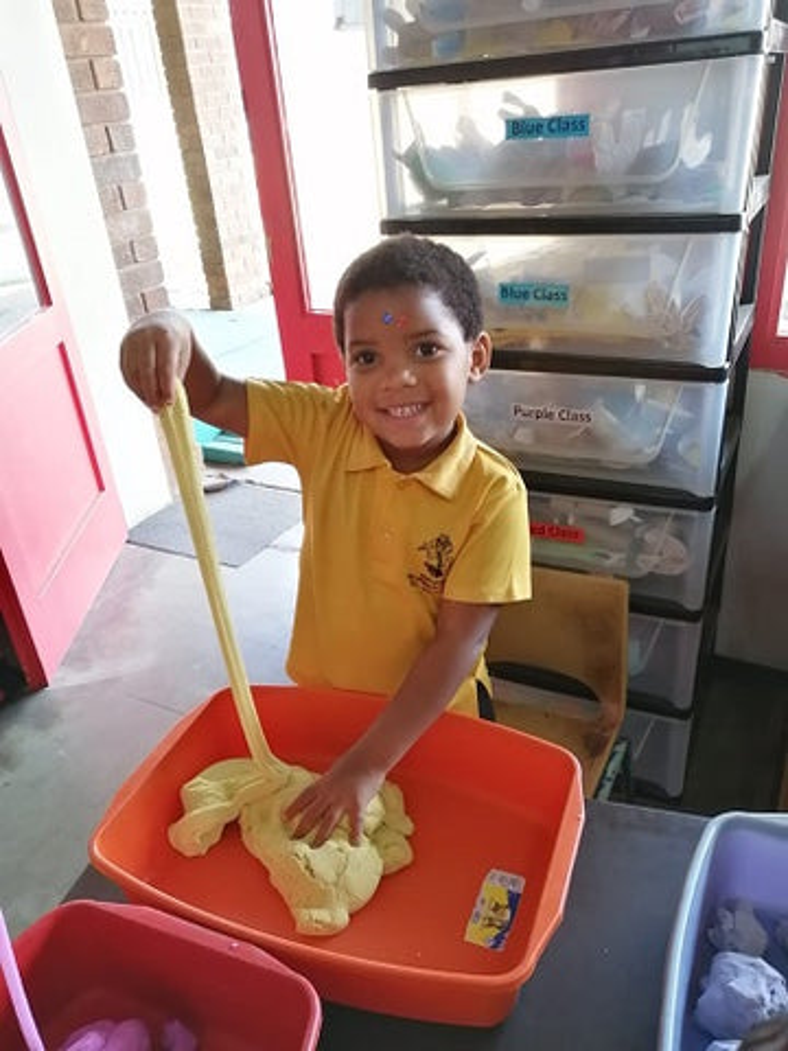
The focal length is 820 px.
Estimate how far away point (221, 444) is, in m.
3.18
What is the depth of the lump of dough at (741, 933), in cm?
60.8
